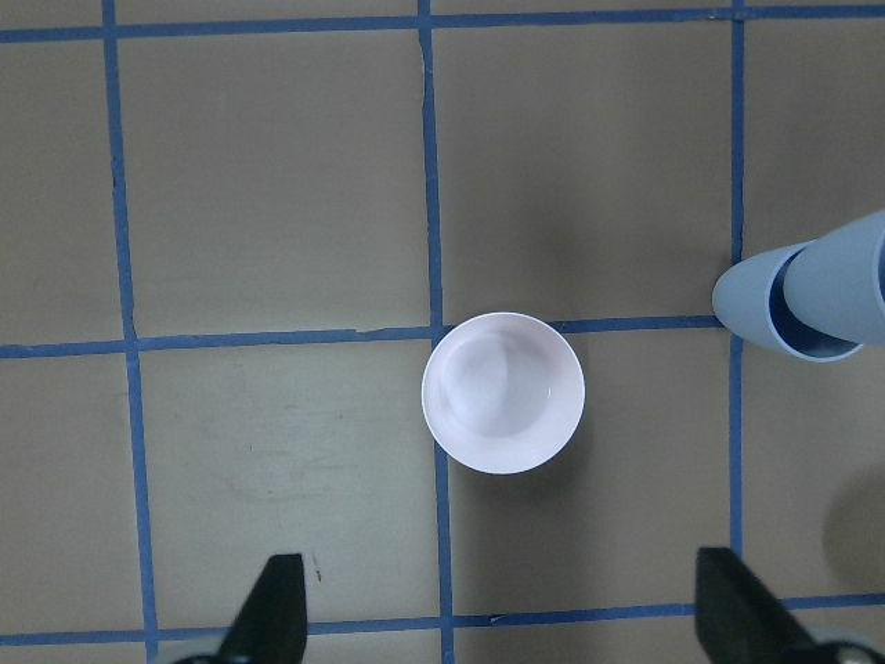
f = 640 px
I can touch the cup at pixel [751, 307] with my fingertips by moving 19.0cm right, 4.4cm up and 27.9cm forward.
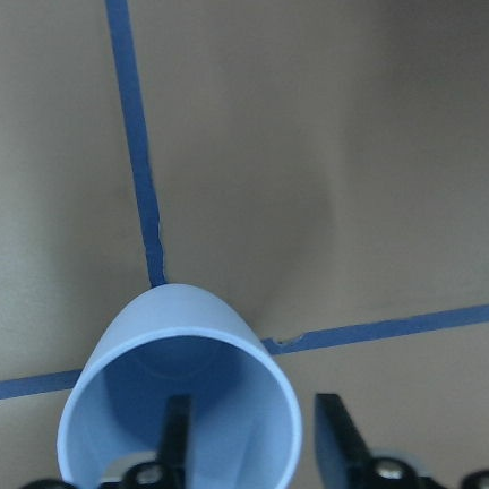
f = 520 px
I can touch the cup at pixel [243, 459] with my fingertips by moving 0.1cm left, 3.1cm down and 3.7cm forward.
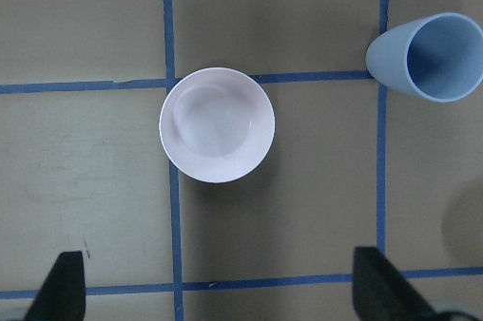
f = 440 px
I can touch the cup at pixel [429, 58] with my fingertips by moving 24.5cm right, 6.7cm up and 31.4cm forward.
